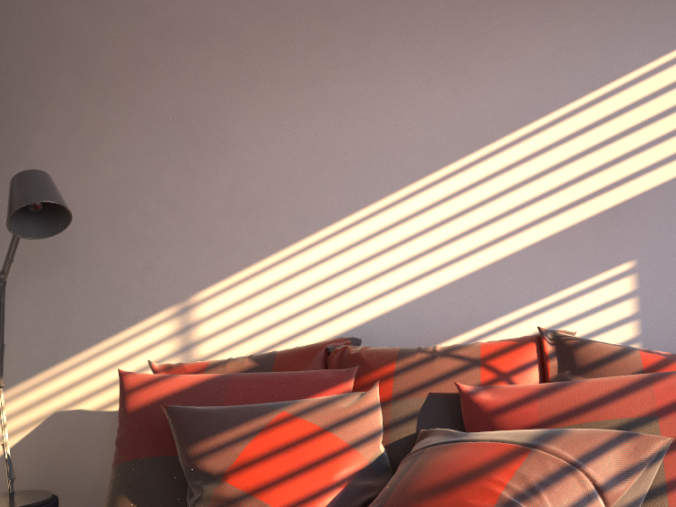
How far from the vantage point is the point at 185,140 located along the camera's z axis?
9.81 ft

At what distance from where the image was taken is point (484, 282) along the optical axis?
8.58 feet

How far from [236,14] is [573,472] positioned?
6.71 feet

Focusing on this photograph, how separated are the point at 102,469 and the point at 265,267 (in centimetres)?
104

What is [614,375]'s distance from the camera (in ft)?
7.06

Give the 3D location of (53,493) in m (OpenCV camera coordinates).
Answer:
(-1.13, 0.95, 3.11)

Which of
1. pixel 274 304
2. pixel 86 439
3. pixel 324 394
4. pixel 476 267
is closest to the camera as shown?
pixel 324 394

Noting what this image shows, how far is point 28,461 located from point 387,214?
1.77 m

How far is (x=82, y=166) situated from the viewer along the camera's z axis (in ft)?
10.3

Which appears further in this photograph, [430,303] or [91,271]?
[91,271]

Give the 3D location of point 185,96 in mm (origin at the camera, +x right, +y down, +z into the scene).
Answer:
(-567, -583, 2999)

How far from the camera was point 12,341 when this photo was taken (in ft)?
10.5

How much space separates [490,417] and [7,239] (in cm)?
215

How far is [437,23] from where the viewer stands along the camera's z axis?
2707 millimetres

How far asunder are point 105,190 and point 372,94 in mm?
1109

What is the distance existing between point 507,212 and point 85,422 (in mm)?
1797

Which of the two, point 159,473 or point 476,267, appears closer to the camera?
point 159,473

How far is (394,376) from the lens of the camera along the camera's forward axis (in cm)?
234

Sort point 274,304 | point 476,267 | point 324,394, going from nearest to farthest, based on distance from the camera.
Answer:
point 324,394, point 476,267, point 274,304

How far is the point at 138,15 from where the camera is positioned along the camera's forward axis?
3080 mm

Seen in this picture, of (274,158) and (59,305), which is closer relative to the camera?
(274,158)

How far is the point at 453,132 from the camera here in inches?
105

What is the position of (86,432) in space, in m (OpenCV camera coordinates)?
(-0.98, 0.70, 3.08)
